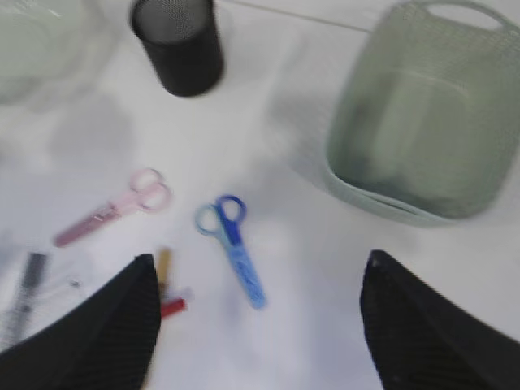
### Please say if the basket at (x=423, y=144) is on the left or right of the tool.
I'm going with right.

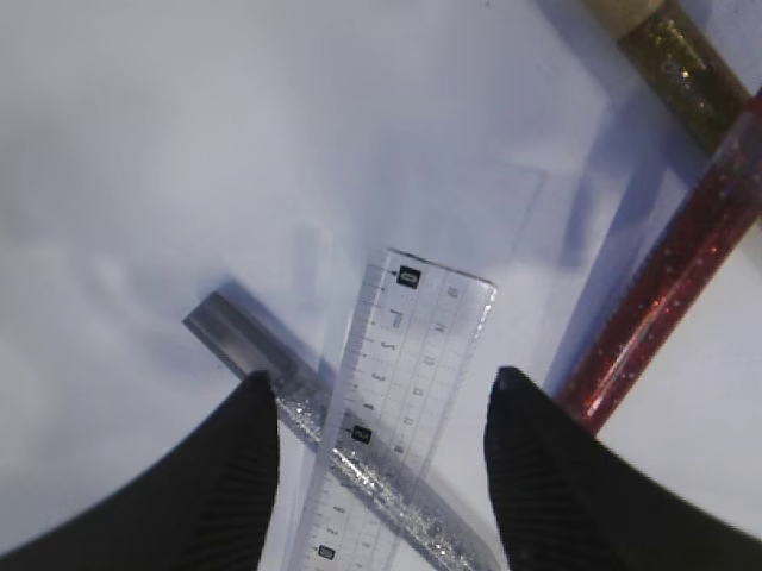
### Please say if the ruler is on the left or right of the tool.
I'm going with right.

